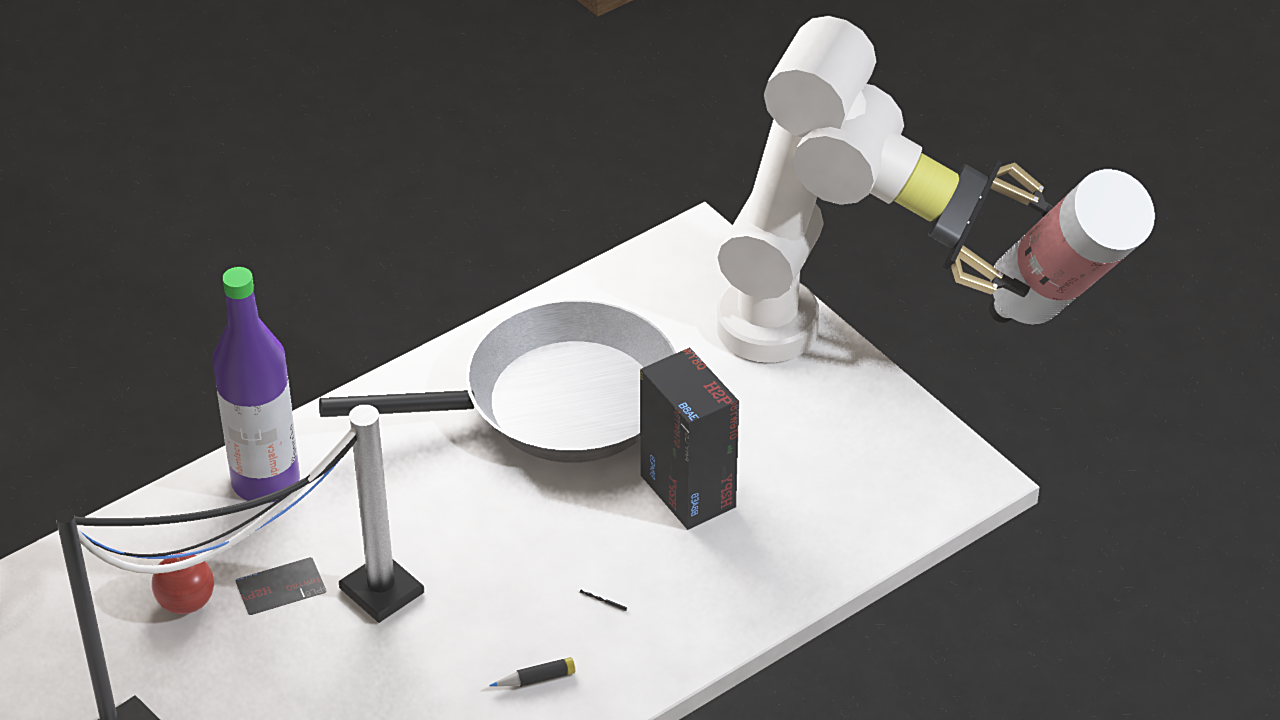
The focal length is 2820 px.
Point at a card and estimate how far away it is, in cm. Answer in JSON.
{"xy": [280, 586], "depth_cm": 299.2}
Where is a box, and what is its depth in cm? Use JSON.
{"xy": [688, 437], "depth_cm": 294.7}
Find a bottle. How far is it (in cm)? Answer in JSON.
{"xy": [1074, 246], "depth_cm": 290.2}
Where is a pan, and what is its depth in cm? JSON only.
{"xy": [548, 380], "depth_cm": 320.7}
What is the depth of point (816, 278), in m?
4.563
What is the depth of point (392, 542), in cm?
303.7
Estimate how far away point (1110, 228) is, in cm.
288.0
